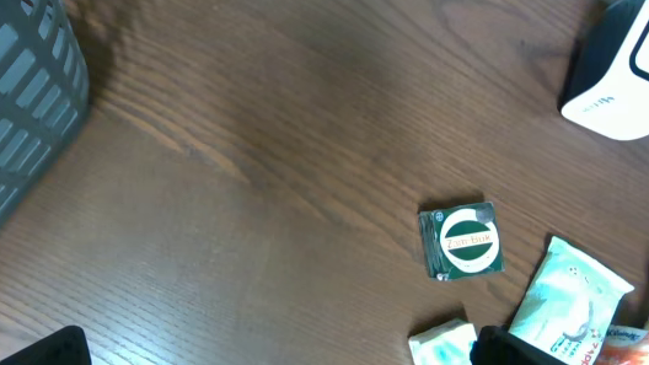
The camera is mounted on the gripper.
Q: Does the green packet have a width below 120 millimetres?
A: Yes
Q: Horizontal centring check: should the green packet move left or right, with the camera held still?
A: Left
